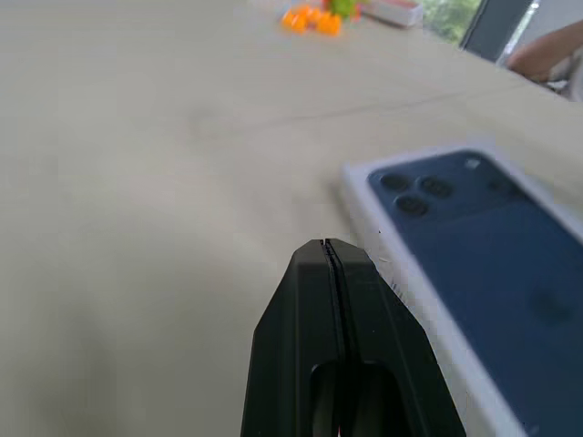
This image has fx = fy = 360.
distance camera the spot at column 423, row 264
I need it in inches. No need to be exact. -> About 5 in
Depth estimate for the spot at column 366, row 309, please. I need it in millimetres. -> About 65 mm
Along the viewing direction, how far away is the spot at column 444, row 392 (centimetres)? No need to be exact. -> About 6 cm
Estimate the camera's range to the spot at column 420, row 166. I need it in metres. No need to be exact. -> About 0.19 m
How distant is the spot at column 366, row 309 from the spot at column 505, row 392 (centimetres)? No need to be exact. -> About 7 cm
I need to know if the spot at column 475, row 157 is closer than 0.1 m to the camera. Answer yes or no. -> No
